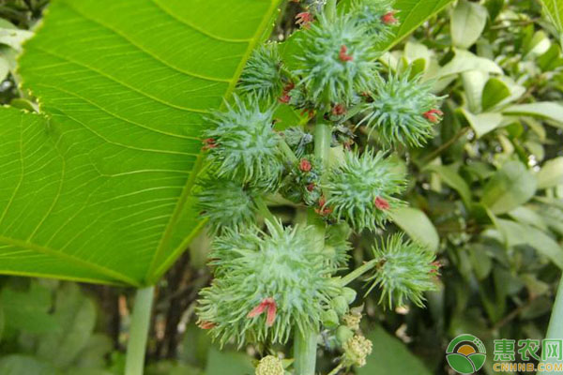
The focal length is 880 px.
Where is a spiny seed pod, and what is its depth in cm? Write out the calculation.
Location: (266, 287)
Edges: (199, 321), (323, 257)
Size in pixels = √((323 − 199)² + (321 − 257)²) = 140 px
Physical size ≈ 3.3 cm
Distance from the camera = focal length × physical size / size in pixels = 880 × 3.3 / 140 = 20.7 cm
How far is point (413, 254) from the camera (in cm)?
22.9
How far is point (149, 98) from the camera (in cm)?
23.8
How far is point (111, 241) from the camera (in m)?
0.297
